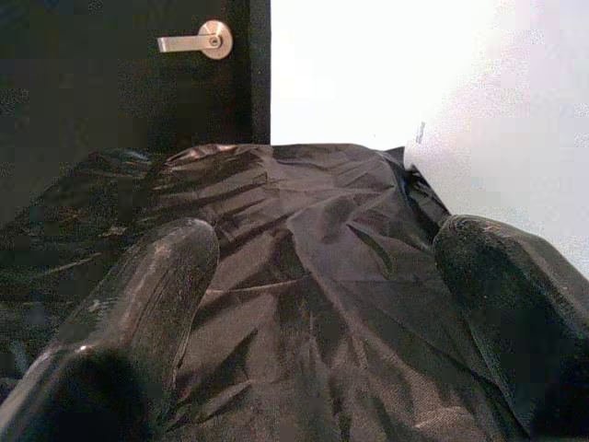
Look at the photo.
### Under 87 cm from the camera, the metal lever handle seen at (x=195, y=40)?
Yep

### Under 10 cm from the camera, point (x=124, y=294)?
Yep

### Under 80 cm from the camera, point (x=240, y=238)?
Yep

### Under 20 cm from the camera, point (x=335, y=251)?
Nope

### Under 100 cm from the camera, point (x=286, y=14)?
Yep

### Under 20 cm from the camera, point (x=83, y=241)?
Nope

